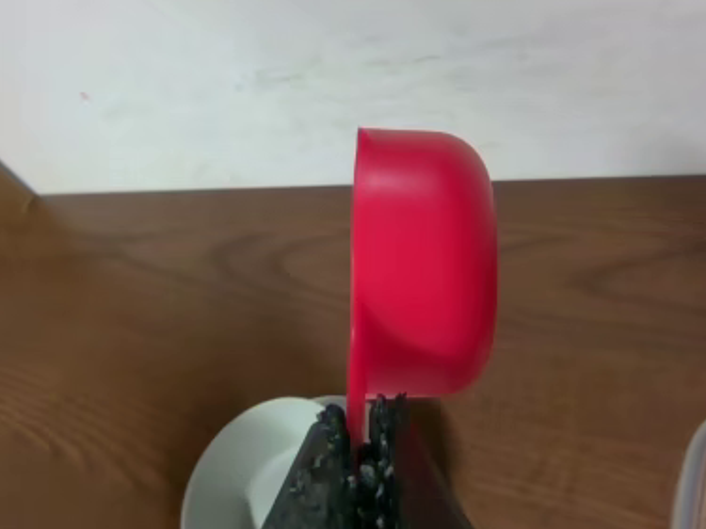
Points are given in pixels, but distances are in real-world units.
Query: distance from the spot at (138,213) to the spot at (663,136)? Round it.
Result: Looks like 65 centimeters.
Query: Work out which of the spot at (138,213) and the spot at (300,202) is closer to the camera.
Result: Should be the spot at (300,202).
Query: farther from camera: the spot at (464,272) or the spot at (343,64)?
Result: The spot at (343,64) is farther.
Query: From this vantage point, how far off is the spot at (477,55)? Round it.
Result: The spot at (477,55) sits about 46 centimeters away.
Query: What distance separates the spot at (477,55) from the spot at (343,64)? Round it.
Result: About 12 centimeters.
Query: What's the z-distance of the spot at (695,313) from the camera? Round it.
Result: I'd say 41 centimeters.
Query: Between the spot at (695,313) and the spot at (464,272), what's the distance? Round it.
Result: Roughly 37 centimeters.
